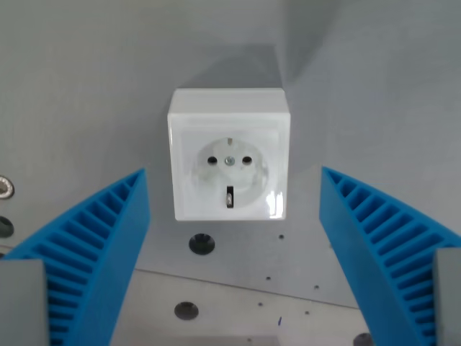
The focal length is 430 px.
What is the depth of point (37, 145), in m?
0.270
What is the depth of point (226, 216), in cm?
23.4
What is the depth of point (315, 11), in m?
0.235
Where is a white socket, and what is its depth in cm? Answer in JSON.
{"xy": [229, 133], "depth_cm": 21.4}
